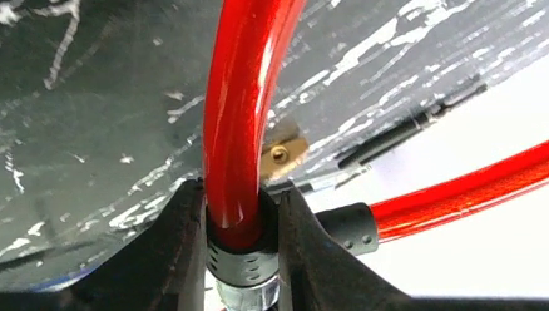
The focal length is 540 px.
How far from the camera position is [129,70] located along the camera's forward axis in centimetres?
13.1

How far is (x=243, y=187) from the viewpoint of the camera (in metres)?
0.12

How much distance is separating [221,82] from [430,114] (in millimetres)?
474

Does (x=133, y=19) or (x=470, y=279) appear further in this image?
(x=470, y=279)

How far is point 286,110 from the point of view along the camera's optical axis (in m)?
0.25

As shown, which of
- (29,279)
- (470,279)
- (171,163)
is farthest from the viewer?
(470,279)

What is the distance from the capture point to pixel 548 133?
692 millimetres

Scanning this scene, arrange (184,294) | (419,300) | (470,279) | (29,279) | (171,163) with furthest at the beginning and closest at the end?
(470,279)
(29,279)
(171,163)
(184,294)
(419,300)

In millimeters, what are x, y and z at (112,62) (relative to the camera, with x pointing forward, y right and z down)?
(123, -38, -22)

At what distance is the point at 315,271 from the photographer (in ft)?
0.28

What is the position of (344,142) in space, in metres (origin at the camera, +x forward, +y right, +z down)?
(0.449, 0.057, -0.011)

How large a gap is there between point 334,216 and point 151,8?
8.6 cm

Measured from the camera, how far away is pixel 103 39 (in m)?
0.11

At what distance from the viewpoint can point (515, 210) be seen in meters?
0.72

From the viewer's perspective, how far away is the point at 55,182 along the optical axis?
0.18m

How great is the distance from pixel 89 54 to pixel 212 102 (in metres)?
0.03

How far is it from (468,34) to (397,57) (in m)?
0.06

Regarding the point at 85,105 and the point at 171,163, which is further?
the point at 171,163

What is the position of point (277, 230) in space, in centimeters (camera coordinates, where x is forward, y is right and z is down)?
(12.9, 0.1, 1.7)

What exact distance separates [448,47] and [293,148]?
0.341ft

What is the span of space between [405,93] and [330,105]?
0.11 metres

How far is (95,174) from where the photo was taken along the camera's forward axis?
0.636 ft

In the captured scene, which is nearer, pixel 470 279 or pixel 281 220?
pixel 281 220
